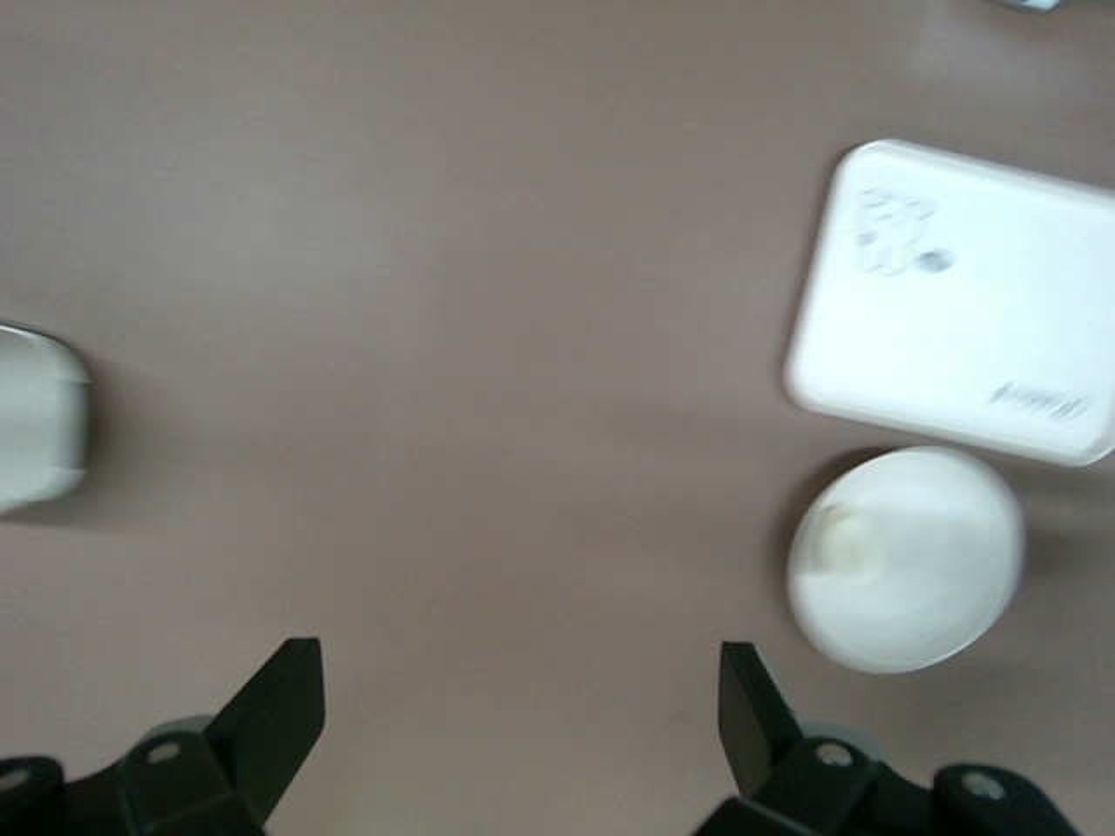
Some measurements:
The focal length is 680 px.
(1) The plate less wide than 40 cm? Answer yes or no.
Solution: Yes
